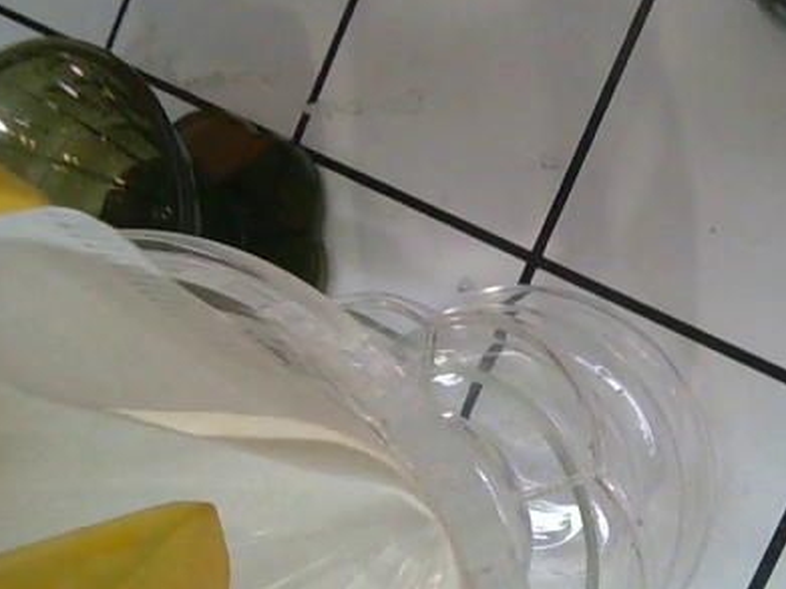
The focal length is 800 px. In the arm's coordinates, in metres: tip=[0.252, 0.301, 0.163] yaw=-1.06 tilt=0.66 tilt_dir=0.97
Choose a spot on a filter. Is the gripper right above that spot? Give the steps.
Filter: at (117, 358)
Spot straight below the gripper: (681, 417)
Offset right in the picture ≈ -0.037 m
Offset up in the picture ≈ 0.022 m
Picture right, in the arm's axes = (cos(yaw), sin(yaw)) = (cos(-1.06), sin(-1.06)) = (0.489, -0.872)
Picture up, in the arm's axes = (-sin(yaw), cos(yaw)) = (0.872, 0.489)
Move = offset right * picture right + offset up * picture up = -0.037 * (0.489, -0.872) + 0.022 * (0.872, 0.489) = (0.001, 0.043) m
Goal = tip + move = (0.252, 0.301) + (0.001, 0.043) = (0.253, 0.344) m
Distance to move = sqrt(0.001^2 + 0.043^2) = 0.043 m
Lined up (within 0.02 m)? 0.043 >= 0.02, so no
